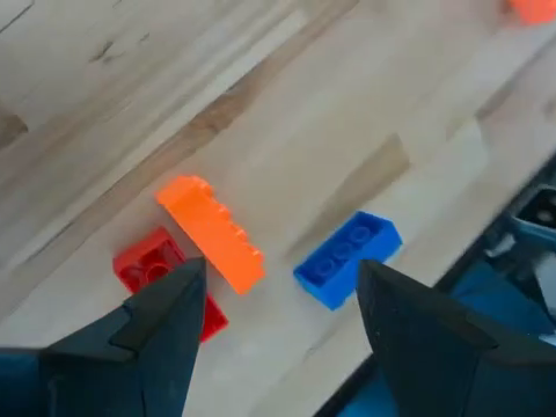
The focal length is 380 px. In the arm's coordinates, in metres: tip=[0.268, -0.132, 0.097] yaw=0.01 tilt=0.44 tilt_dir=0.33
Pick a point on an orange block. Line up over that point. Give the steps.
Orange block: pixel (213, 233)
Spot straight below the gripper: (204, 217)
Gap right in the image ~ 0.004 m
Gap up in the image ~ -0.009 m
Image right, in the arm's axes = (cos(yaw), sin(yaw)) = (cos(0.01), sin(0.01)) = (1.000, 0.010)
Image up, in the arm's axes = (-sin(yaw), cos(yaw)) = (-0.010, 1.000)
Move = gap right * image right + gap up * image up = 0.004 * (1.000, 0.010) + (-0.009) * (-0.010, 1.000) = (0.004, -0.009) m
New position = tip + move = (0.268, -0.132) + (0.004, -0.009) = (0.272, -0.141) m
Length of the move = sqrt(0.004**2 + (-0.009)**2) = 0.010 m
Lined up before the move (within 0.02 m)? 0.010 < 0.02, so yes
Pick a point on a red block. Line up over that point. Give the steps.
Red block: pixel (156, 265)
Spot straight below the gripper: (204, 217)
Gap right in the image ~ -0.023 m
Gap up in the image ~ -0.026 m
Image right, in the arm's axes = (cos(yaw), sin(yaw)) = (cos(0.01), sin(0.01)) = (1.000, 0.010)
Image up, in the arm's axes = (-sin(yaw), cos(yaw)) = (-0.010, 1.000)
Move = gap right * image right + gap up * image up = -0.023 * (1.000, 0.010) + (-0.026) * (-0.010, 1.000) = (-0.023, -0.026) m
New position = tip + move = (0.268, -0.132) + (-0.023, -0.026) = (0.245, -0.158) m
Length of the move = sqrt((-0.023)**2 + (-0.026)**2) = 0.035 m
Lined up before the move (within 0.02 m)? 0.035 >= 0.02, so no
